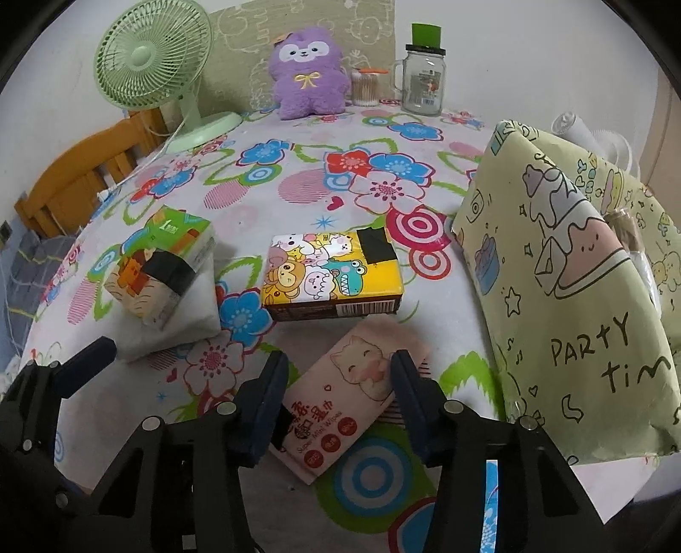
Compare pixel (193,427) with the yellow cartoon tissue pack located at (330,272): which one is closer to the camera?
pixel (193,427)
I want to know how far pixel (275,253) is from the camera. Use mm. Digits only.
146
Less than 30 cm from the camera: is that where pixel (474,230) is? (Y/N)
Y
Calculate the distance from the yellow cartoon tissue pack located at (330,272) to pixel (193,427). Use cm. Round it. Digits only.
10
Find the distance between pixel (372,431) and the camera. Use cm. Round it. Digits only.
11
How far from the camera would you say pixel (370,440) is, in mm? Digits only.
110
